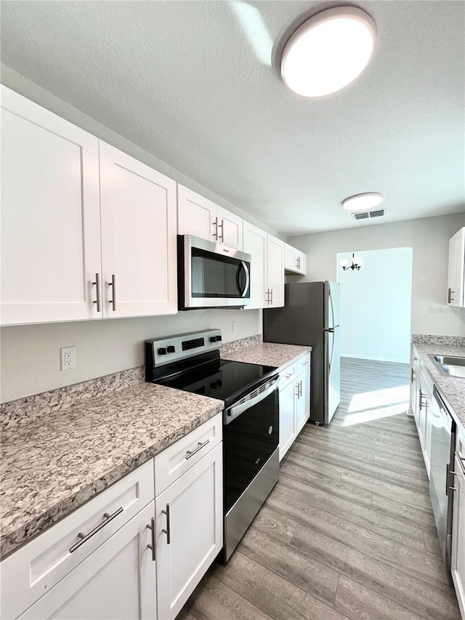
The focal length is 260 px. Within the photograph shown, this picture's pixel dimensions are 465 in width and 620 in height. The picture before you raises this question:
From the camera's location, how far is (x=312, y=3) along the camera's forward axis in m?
0.89

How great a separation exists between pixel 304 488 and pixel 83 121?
2.92m

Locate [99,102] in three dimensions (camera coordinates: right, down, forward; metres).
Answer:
(-0.70, -1.09, 1.35)

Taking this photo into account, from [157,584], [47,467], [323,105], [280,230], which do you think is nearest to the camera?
[47,467]

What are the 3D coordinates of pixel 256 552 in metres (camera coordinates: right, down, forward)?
(0.14, 1.44, 1.53)

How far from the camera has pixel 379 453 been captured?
249 centimetres

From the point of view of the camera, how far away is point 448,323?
310 cm

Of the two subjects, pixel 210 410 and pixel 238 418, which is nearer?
pixel 210 410

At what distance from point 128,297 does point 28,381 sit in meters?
0.59

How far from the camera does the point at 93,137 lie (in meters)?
1.12

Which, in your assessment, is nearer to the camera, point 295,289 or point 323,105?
point 323,105

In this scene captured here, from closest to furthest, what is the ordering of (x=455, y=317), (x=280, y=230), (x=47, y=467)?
(x=47, y=467), (x=455, y=317), (x=280, y=230)

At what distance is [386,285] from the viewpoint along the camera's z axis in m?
6.18

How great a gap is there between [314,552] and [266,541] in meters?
0.29

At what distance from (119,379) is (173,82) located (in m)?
1.59

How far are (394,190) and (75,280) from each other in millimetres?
2742

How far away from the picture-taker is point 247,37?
100cm

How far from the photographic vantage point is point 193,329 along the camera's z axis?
2213mm

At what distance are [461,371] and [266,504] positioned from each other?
208 cm

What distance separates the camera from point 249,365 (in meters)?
2.14

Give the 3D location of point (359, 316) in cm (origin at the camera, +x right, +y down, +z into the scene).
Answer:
(321, 17, 650)

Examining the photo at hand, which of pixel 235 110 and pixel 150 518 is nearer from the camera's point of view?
pixel 150 518

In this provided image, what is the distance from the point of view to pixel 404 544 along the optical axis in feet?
5.18
